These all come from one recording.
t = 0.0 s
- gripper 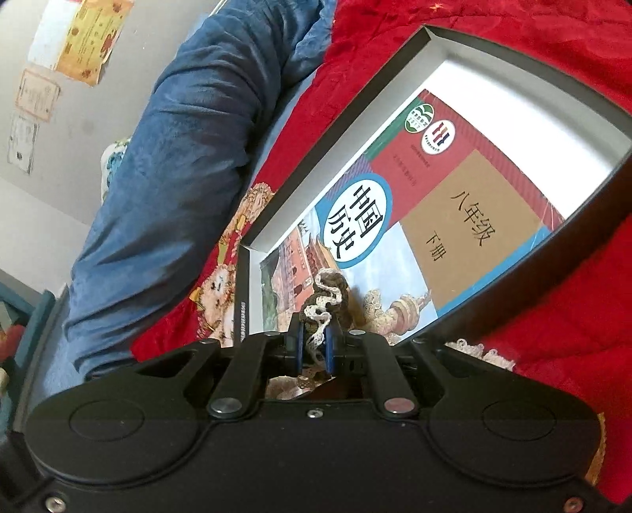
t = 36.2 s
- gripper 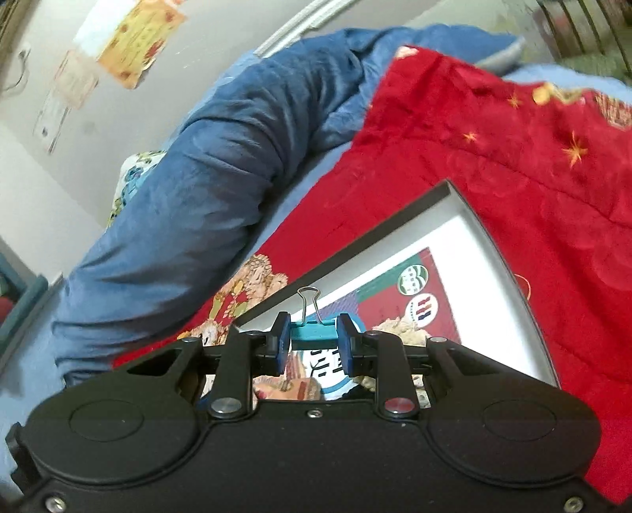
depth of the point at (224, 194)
57.7 centimeters
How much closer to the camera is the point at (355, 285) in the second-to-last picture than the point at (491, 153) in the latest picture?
4.3 centimeters
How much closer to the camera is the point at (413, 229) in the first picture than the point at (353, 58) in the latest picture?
40.4 centimeters
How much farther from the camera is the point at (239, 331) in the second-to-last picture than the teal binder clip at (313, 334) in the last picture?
14.7 centimeters
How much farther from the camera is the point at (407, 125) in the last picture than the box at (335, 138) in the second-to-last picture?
16.0 centimeters
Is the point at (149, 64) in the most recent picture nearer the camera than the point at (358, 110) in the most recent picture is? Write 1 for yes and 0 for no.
0
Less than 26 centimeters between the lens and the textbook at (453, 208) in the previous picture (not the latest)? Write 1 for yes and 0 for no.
1
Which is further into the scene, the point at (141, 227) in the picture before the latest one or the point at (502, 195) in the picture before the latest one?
The point at (141, 227) in the picture before the latest one
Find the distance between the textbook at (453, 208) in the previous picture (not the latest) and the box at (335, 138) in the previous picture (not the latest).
15.0 centimeters
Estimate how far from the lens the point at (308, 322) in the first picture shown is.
12.6 centimeters
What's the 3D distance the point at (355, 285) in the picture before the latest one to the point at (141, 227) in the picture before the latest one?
49.9 centimeters
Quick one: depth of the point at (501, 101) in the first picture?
15.0 centimeters
